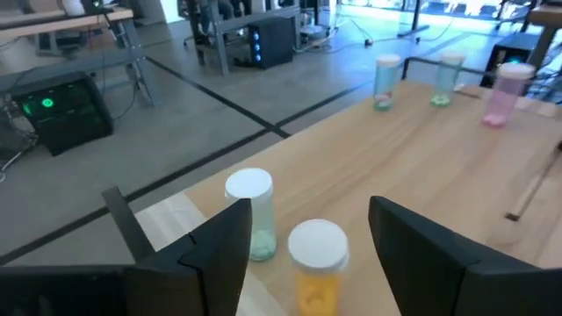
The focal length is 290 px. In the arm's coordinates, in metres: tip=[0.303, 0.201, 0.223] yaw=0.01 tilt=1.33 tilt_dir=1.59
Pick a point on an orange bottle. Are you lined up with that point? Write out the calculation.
Orange bottle: at (317, 265)
Spot straight below the gripper: (309, 253)
Gap right in the image ≈ 0.003 m
Gap up in the image ≈ -0.007 m
Image right, in the arm's axes = (cos(yaw), sin(yaw)) = (cos(0.01), sin(0.01)) = (1.000, 0.010)
Image up, in the arm's axes = (-sin(yaw), cos(yaw)) = (-0.010, 1.000)
Move = gap right * image right + gap up * image up = 0.003 * (1.000, 0.010) + (-0.007) * (-0.010, 1.000) = (0.003, -0.007) m
Goal = tip + move = (0.303, 0.201) + (0.003, -0.007) = (0.306, 0.194) m
Length of the move = sqrt(0.003^2 + (-0.007)^2) = 0.008 m
Lined up (within 0.02 m)? 0.008 < 0.02, so yes
